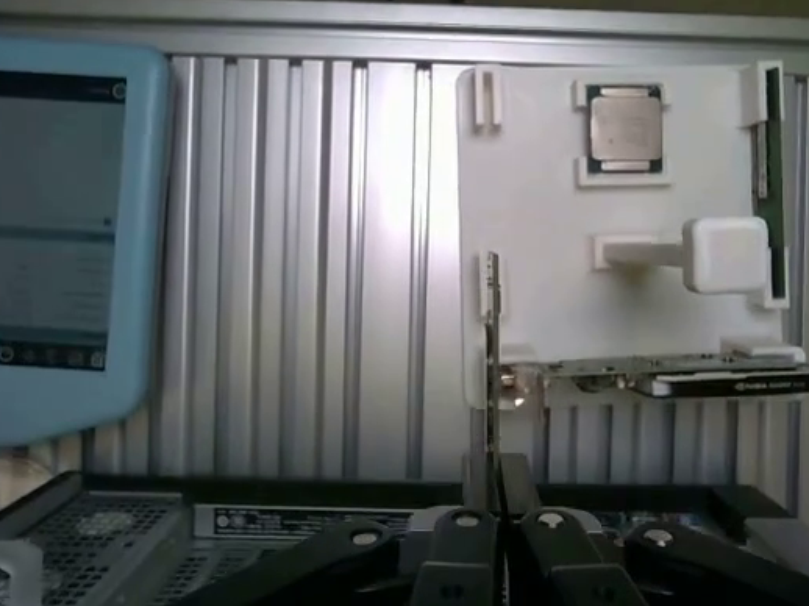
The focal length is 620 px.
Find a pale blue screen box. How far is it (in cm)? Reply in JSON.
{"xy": [61, 124], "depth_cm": 34.3}
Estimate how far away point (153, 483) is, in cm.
36.5
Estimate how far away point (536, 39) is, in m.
0.393
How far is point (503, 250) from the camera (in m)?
0.375
